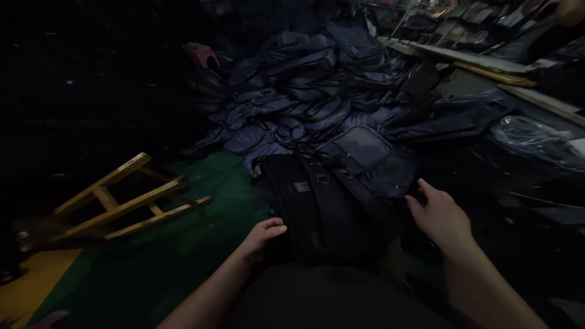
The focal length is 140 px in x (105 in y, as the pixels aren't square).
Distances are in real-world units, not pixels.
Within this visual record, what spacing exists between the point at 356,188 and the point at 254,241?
294mm

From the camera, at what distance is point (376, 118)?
113.3 centimetres

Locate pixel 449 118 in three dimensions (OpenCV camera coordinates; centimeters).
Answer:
(74.8, -31.0, 70.5)

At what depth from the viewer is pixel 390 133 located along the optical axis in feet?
3.036

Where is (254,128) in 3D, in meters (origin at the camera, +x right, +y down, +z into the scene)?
(-0.343, -0.413, 1.174)

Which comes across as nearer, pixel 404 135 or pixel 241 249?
pixel 241 249

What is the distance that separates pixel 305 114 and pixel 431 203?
3.223 ft

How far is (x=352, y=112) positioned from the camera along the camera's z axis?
3.710 ft

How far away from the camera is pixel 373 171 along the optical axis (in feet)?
3.309

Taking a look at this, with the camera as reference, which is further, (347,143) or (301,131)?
(301,131)

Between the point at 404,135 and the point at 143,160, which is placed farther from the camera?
the point at 404,135

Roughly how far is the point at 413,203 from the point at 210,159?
1205 millimetres

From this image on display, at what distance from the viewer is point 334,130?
1.072 m

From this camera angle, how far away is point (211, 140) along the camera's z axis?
3.509ft

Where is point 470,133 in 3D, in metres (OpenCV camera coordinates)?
(0.798, -0.199, 0.659)

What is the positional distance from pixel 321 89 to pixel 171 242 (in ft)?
4.804

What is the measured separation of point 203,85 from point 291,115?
0.853m

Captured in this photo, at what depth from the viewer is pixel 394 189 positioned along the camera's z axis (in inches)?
40.04

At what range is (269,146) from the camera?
1008mm

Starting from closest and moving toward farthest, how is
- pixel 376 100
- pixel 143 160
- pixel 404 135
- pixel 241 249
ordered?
pixel 241 249 → pixel 143 160 → pixel 404 135 → pixel 376 100

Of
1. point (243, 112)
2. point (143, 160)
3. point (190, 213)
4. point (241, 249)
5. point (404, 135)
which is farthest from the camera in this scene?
point (243, 112)

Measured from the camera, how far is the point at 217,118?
1.265 m

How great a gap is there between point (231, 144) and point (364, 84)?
110.1 cm
